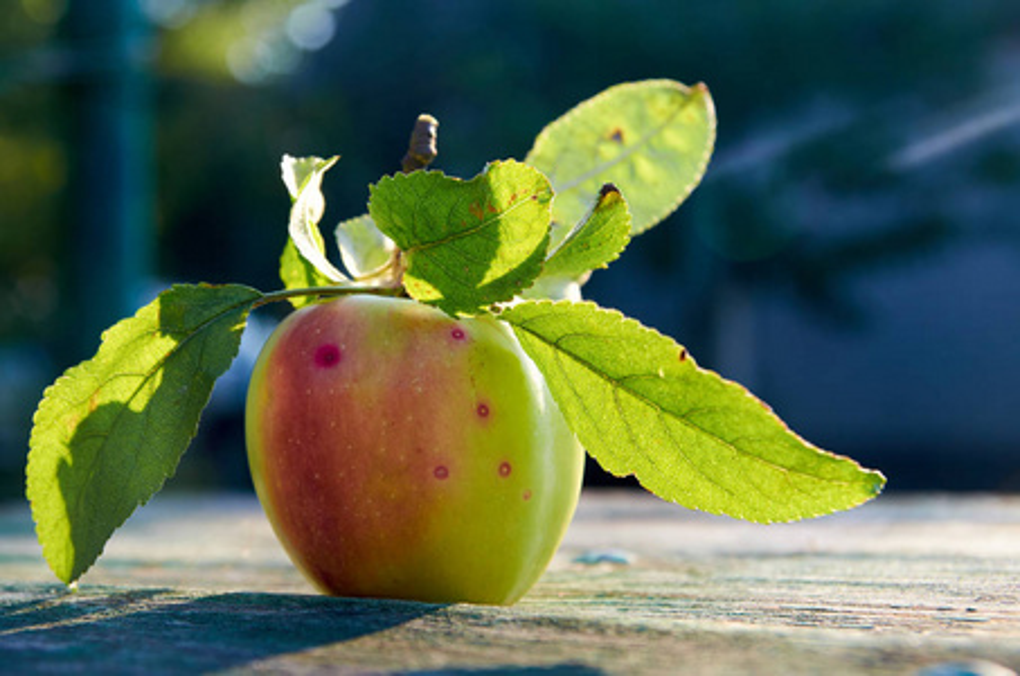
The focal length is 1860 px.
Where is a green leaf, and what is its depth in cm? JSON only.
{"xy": [681, 420], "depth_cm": 37.0}
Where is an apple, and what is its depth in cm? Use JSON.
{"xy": [408, 454], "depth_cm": 38.7}
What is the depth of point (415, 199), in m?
0.38
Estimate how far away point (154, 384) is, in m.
0.40
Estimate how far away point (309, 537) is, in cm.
40.1
